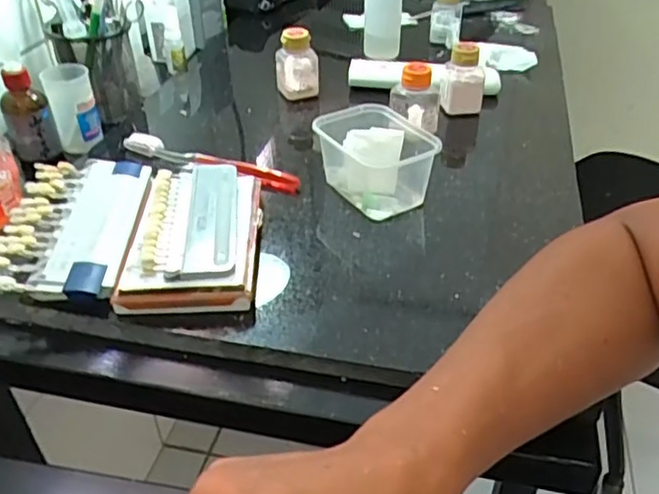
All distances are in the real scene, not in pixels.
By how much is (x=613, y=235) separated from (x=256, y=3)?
0.777 metres

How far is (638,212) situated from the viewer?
399 mm

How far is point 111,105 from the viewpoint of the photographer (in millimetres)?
730

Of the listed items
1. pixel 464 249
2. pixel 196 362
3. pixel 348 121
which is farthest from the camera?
pixel 348 121

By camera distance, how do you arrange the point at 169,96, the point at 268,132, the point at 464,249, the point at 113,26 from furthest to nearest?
the point at 169,96, the point at 268,132, the point at 113,26, the point at 464,249

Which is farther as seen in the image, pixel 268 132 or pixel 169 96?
pixel 169 96

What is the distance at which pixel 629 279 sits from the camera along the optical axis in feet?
1.168

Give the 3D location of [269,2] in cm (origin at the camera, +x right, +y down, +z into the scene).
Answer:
(-9.5, -38.8, 99.8)

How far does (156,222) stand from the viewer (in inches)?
19.21

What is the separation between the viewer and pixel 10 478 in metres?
0.423

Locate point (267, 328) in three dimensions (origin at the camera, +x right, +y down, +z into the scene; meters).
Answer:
(-0.043, 0.057, 0.435)

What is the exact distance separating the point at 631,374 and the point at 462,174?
28.3 cm

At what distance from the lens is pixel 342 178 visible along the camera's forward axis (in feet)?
1.862

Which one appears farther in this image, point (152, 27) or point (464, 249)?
point (152, 27)

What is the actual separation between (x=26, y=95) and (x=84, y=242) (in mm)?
221

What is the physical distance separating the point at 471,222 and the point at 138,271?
27.5 centimetres

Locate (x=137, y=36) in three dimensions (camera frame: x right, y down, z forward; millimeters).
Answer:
(-234, -257, 775)

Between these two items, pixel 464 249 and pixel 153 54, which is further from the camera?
pixel 153 54

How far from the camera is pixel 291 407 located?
17.42 inches

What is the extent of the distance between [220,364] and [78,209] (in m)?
0.187

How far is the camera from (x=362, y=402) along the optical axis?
428mm

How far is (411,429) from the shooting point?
0.297 meters
